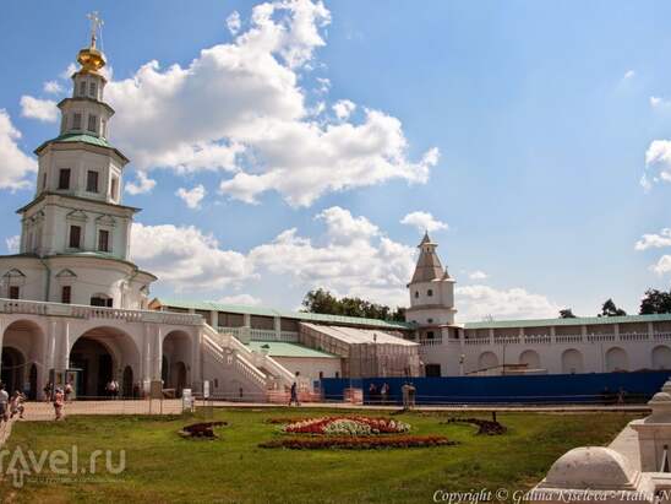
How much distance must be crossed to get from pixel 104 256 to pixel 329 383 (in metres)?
17.2

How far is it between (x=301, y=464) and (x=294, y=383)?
896 inches

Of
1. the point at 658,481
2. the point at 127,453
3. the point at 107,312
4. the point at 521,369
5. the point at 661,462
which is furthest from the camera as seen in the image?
the point at 521,369

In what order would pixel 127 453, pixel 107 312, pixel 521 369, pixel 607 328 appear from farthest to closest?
pixel 607 328 → pixel 521 369 → pixel 107 312 → pixel 127 453

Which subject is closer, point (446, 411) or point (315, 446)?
point (315, 446)

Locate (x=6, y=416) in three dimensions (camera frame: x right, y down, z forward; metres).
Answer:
(-11.49, 5.74, 22.50)

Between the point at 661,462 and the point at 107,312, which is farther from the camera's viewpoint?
the point at 107,312

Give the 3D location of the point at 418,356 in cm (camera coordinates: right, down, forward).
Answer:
(780, 983, 6056)

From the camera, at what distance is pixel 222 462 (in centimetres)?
1496

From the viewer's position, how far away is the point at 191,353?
42974 mm

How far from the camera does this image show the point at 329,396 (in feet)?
135

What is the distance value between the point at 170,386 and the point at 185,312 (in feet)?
22.2

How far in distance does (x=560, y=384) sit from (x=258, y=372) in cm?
1801

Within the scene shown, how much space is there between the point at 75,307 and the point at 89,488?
2815 cm

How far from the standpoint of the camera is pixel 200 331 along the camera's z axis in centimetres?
4360

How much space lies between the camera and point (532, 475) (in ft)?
41.0

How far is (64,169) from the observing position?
149 ft

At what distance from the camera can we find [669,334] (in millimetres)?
57353

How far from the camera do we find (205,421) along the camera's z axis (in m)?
24.8

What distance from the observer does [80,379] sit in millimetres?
43691

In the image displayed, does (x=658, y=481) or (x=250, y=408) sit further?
(x=250, y=408)

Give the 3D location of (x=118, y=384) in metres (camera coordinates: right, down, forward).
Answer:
(-13.99, 8.52, 41.40)

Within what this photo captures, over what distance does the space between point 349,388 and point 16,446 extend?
25621 mm
